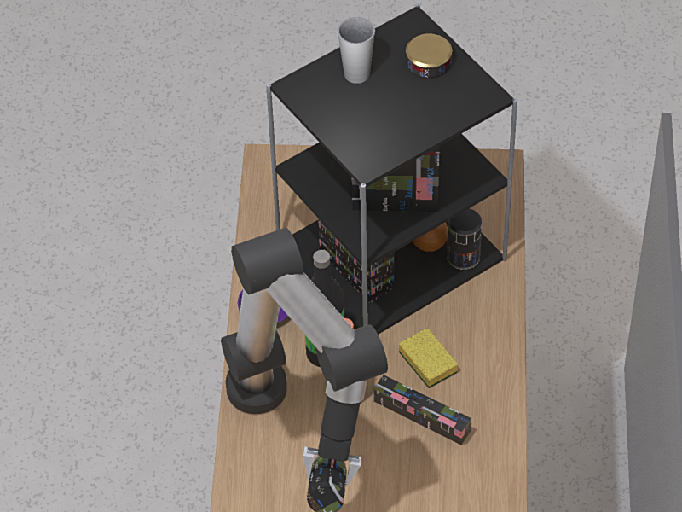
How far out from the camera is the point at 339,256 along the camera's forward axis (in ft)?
13.97

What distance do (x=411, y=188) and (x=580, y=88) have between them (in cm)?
173.5

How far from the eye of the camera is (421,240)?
4.29 m

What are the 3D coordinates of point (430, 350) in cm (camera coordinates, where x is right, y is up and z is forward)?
(17.1, -18.1, 415.9)

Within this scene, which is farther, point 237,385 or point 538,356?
point 538,356

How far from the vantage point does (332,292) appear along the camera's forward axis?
4017 mm

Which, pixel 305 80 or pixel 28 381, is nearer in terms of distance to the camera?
pixel 305 80

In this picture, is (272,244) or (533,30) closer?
(272,244)

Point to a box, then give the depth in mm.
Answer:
(422, 410), 4056 mm

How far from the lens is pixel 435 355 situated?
4152 mm

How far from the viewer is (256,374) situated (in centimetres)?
403.1

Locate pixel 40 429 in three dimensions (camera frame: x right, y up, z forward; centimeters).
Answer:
(-70.0, -40.4, 505.2)

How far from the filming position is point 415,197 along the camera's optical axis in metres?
4.06

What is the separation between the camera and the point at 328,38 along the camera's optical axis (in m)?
5.80

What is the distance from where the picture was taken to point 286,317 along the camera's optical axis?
13.845 feet

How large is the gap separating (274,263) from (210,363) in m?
1.58

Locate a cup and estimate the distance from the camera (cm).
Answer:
[356, 48], 389.8 cm

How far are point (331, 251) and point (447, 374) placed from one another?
1.157 feet

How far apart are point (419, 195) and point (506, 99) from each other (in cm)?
25.4
